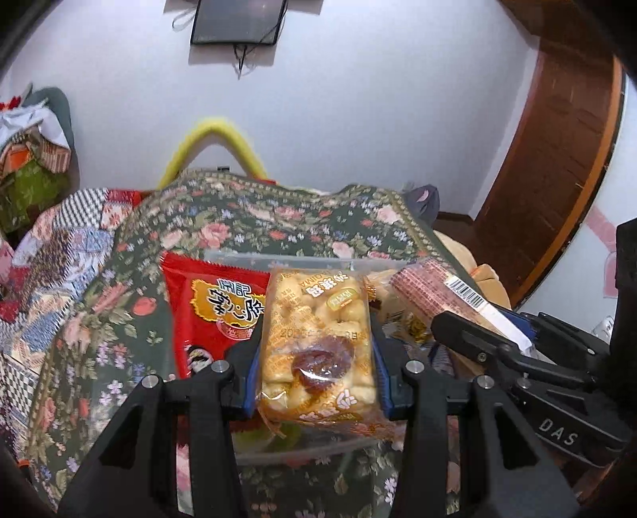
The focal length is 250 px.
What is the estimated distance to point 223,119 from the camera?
100.3 centimetres

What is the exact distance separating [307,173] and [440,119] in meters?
0.946

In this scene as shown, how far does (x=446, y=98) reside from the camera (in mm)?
1152

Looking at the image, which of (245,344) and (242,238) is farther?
(242,238)

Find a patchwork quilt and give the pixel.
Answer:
[48, 263]

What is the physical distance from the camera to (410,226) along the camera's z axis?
1.551 feet

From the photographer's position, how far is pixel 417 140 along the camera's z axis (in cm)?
134.8

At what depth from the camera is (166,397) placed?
60 mm

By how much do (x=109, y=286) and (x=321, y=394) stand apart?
1.065ft

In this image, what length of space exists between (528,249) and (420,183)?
1025 mm

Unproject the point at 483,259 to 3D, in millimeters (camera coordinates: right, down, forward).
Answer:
(1331, 20, 1665)

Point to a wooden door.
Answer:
(557, 167)

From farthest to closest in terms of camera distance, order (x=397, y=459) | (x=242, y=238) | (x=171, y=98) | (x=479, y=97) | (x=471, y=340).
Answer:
(x=479, y=97) > (x=171, y=98) > (x=242, y=238) > (x=397, y=459) > (x=471, y=340)

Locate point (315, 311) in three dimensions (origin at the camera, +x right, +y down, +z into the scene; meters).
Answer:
(-0.002, 0.022, 0.100)

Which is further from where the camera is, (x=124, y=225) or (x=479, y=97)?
(x=479, y=97)

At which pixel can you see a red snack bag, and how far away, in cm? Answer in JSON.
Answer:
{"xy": [215, 315], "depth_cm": 12.7}

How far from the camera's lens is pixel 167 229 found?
0.326 metres

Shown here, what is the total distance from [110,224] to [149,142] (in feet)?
2.252

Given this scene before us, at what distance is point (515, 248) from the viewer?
4.875ft

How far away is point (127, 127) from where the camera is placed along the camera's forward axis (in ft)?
2.695

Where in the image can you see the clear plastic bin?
[303,261]

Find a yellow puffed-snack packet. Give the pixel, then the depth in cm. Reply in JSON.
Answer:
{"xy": [319, 339], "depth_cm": 9.0}
